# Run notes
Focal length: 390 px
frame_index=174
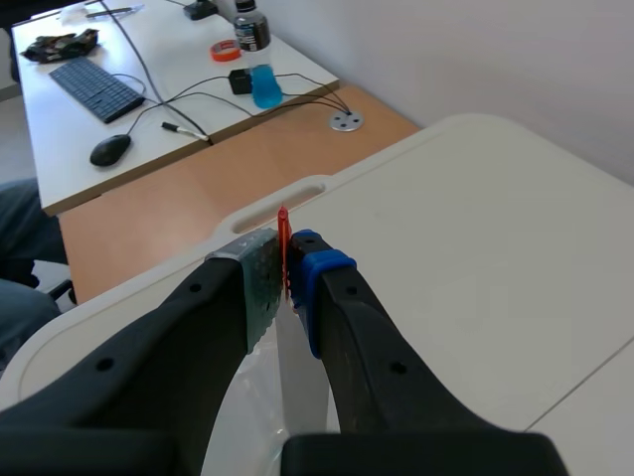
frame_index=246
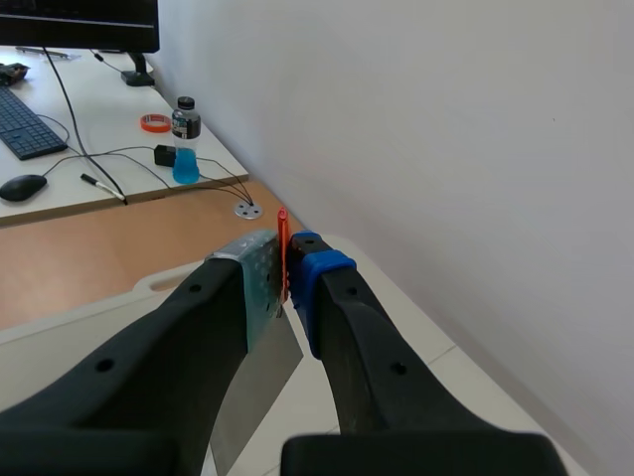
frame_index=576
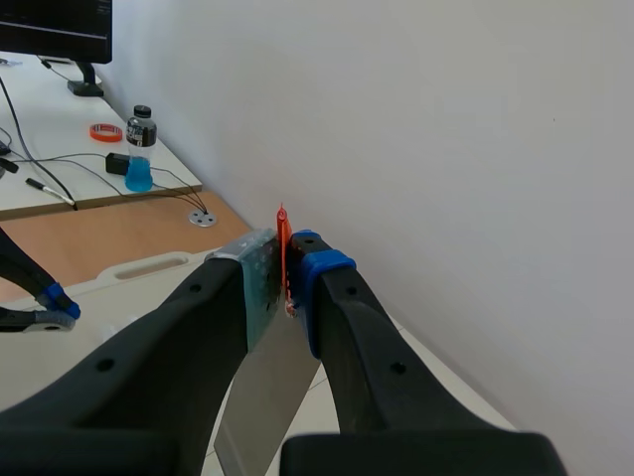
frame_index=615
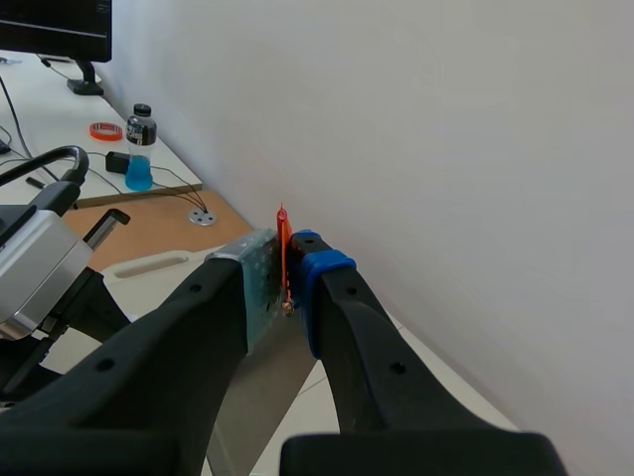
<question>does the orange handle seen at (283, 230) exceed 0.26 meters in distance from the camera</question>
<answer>Nope.</answer>
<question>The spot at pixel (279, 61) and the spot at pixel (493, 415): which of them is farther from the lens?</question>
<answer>spot at pixel (279, 61)</answer>
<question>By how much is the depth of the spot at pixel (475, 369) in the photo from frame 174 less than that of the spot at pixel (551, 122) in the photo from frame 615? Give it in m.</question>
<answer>0.258</answer>
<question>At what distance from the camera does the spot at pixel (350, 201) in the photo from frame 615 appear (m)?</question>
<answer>0.803</answer>
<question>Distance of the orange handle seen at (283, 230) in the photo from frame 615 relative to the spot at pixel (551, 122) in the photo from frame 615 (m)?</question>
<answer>0.538</answer>
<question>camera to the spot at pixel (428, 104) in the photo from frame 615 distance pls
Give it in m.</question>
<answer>0.638</answer>
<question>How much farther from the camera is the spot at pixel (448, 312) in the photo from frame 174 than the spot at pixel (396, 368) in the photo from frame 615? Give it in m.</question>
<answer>0.224</answer>
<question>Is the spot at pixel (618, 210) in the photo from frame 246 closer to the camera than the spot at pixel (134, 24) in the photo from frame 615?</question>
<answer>Yep.</answer>
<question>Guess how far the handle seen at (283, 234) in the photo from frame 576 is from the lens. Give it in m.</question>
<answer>0.127</answer>
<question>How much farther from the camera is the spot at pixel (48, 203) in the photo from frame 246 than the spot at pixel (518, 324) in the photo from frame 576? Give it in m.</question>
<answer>0.266</answer>
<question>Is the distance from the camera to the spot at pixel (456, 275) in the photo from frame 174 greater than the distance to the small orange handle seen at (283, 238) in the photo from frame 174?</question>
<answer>Yep.</answer>
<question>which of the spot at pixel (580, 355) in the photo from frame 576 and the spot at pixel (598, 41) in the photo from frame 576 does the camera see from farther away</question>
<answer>spot at pixel (580, 355) in the photo from frame 576</answer>
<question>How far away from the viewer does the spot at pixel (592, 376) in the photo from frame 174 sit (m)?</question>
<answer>0.249</answer>
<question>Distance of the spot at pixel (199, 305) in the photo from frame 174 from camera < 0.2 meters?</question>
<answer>Yep.</answer>
